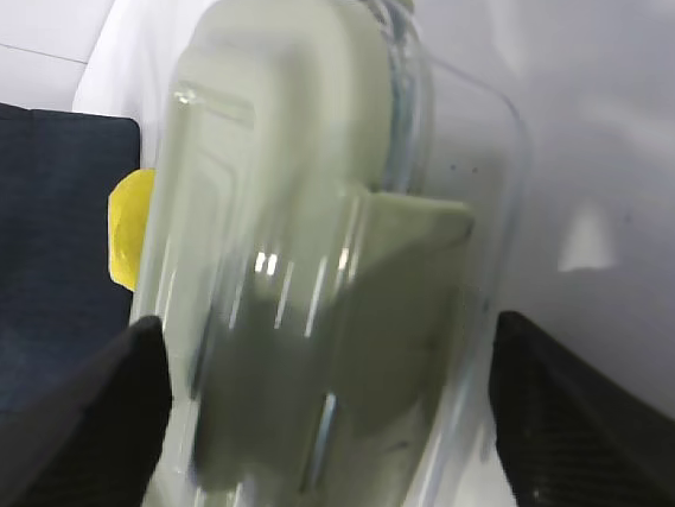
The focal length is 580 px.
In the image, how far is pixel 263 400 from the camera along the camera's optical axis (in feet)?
0.327

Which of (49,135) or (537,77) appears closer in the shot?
(537,77)

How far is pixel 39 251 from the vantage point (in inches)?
15.50

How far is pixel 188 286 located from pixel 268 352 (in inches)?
1.73

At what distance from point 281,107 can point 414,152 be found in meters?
0.023

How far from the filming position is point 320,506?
4.01 inches

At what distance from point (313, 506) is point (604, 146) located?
0.082 m

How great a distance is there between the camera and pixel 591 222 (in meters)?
0.109

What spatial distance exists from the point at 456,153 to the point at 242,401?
0.079m

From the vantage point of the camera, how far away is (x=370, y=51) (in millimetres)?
90

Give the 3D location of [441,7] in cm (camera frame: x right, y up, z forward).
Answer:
(2.7, 6.5, 15.2)

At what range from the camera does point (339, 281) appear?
0.297ft

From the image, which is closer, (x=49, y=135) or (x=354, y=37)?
(x=354, y=37)

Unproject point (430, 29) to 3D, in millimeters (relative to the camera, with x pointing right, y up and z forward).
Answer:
(25, 60, 156)

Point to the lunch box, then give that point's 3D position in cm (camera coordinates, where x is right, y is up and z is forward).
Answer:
(307,266), at (-0.5, -0.2, 9.2)

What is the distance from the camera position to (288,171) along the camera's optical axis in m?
0.094

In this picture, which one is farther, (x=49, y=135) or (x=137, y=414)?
(x=49, y=135)

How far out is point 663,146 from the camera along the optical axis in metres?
0.098
